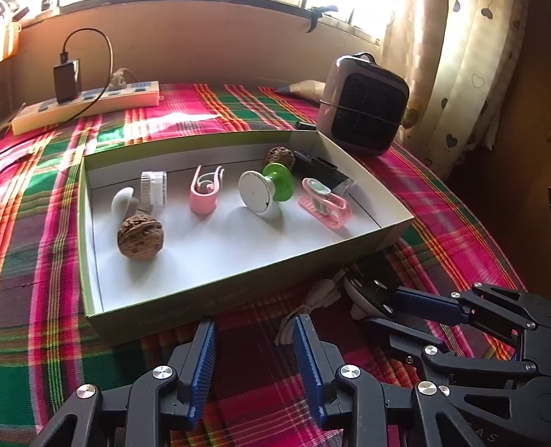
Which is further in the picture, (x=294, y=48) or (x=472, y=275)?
(x=294, y=48)

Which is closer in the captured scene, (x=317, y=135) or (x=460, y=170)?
(x=317, y=135)

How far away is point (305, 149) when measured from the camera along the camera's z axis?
0.290 m

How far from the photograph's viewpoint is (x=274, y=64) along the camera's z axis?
1.784 feet

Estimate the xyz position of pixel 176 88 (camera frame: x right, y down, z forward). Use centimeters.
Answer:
(-17.9, -26.3, 42.4)

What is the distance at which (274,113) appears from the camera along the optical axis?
1.331 feet

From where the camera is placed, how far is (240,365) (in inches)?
4.74

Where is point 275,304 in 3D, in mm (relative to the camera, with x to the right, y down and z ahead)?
(0, 49, 153)

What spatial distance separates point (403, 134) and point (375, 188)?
1.226 ft

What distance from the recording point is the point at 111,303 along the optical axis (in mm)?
121

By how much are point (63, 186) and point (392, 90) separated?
1.261ft

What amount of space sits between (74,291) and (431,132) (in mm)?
1012

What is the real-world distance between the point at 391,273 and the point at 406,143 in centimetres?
43.3

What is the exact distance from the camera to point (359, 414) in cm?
5.4

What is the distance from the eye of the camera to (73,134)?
250 mm

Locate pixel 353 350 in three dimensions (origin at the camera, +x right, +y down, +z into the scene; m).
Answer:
(0.049, 0.076, 0.142)

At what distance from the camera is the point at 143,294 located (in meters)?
0.132

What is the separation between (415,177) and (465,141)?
0.642 meters

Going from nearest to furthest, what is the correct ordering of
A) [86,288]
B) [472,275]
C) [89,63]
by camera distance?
1. [86,288]
2. [472,275]
3. [89,63]

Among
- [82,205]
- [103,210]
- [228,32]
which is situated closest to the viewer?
[82,205]

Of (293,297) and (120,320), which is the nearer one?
(120,320)

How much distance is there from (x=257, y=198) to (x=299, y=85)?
41.4 centimetres

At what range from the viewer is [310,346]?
8.8 centimetres
